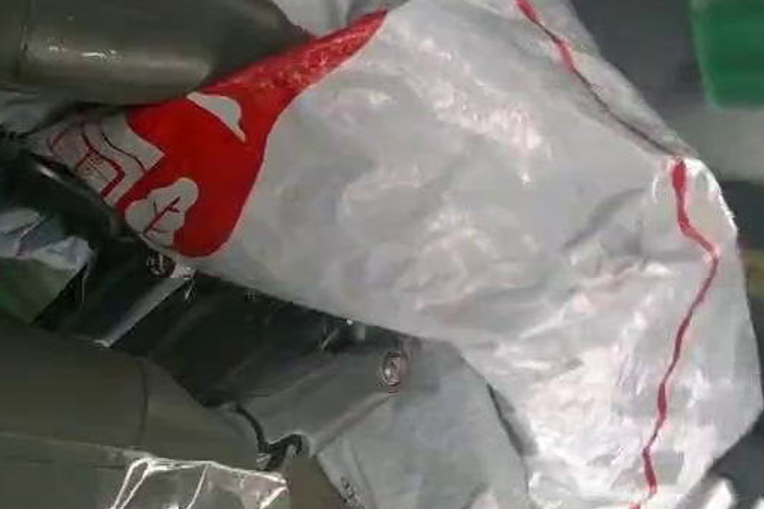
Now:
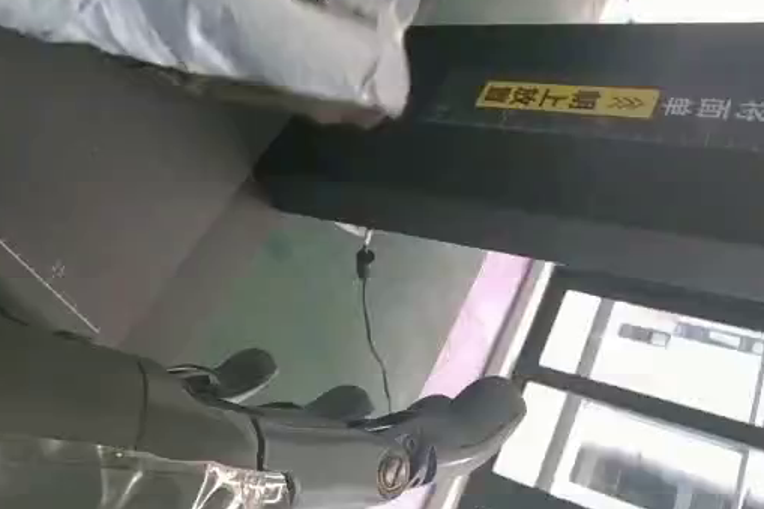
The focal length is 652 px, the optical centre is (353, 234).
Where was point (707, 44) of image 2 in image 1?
out of view
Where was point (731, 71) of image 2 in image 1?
out of view
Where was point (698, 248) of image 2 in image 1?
out of view
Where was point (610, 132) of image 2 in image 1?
out of view
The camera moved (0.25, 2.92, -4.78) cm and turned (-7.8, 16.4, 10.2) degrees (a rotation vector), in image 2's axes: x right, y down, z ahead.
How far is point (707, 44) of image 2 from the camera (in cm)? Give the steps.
Match in image 1: out of view, so can't triangulate
Estimated depth ≈ 30.6 cm
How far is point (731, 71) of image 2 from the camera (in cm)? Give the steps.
Match in image 1: out of view, so can't triangulate
Estimated depth ≈ 28.9 cm
